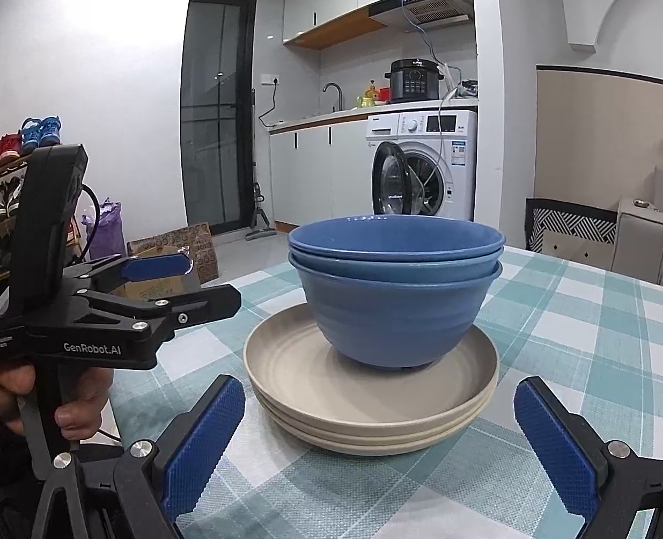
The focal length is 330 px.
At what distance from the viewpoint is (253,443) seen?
0.670 ft

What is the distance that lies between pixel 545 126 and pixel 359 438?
1.913 m

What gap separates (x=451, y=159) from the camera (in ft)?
4.405

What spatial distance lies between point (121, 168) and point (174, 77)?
22.01 inches

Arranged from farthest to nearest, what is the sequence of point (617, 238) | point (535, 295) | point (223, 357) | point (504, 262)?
point (617, 238)
point (504, 262)
point (535, 295)
point (223, 357)

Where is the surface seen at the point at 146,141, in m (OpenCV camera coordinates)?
(-1.007, -0.677, 1.456)

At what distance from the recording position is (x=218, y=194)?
8.209ft

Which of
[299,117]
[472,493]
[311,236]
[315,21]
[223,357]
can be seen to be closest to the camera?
[472,493]

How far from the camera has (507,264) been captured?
51.3cm

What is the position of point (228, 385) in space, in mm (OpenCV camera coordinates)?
(-35, 38, 102)

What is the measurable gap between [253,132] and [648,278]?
8.856 feet

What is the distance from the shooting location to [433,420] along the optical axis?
15.6cm

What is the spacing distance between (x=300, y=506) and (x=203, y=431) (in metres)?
0.118

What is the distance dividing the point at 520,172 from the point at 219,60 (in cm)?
233.4

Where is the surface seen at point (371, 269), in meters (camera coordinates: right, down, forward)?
(0.022, 0.000, 0.184)

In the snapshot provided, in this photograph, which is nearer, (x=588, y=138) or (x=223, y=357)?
(x=223, y=357)

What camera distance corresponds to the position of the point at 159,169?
61.01 inches

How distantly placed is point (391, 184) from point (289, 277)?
1.233 meters

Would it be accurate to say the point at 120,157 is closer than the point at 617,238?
No

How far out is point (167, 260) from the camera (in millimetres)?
254

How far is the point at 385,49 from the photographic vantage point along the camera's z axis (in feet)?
6.889

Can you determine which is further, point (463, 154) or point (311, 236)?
point (463, 154)

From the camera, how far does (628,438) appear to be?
0.471ft
